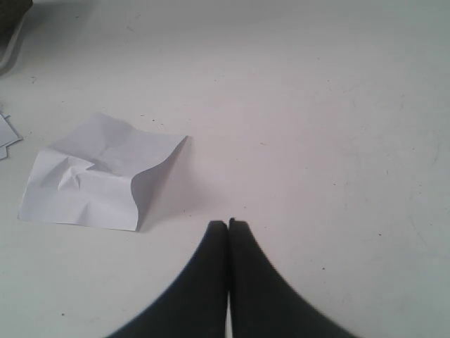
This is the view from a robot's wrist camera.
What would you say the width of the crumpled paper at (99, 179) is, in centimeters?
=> Around 11cm
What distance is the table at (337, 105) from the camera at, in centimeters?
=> Around 38cm
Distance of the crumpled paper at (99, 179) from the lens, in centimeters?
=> Around 28cm
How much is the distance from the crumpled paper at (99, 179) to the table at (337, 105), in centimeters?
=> Around 26cm
